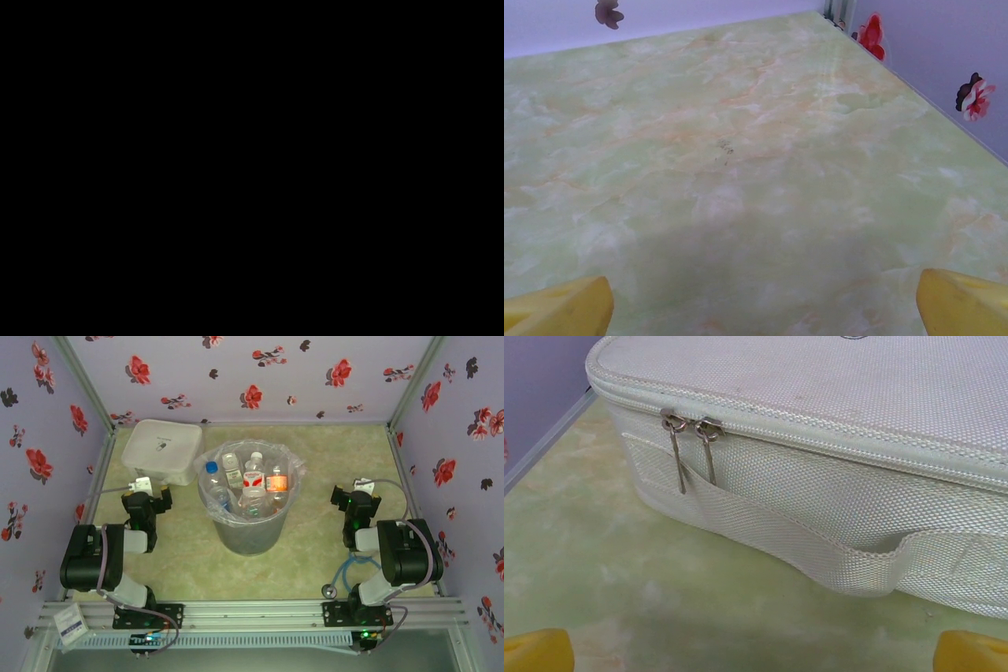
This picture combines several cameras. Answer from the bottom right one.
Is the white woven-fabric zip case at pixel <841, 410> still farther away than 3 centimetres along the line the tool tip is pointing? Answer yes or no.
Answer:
Yes
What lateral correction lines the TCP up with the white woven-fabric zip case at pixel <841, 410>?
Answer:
About 3 centimetres right.
